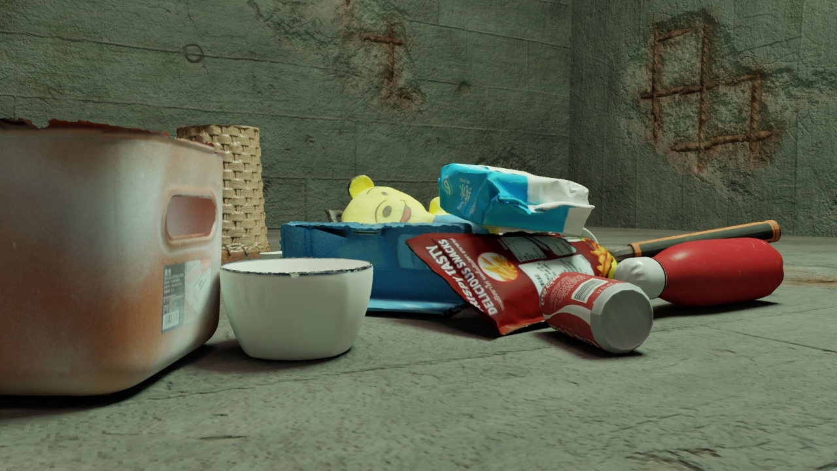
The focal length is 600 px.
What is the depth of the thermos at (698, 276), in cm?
64.9
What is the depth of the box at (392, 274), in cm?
65.0
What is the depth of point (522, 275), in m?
0.56
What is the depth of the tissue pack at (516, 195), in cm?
66.9
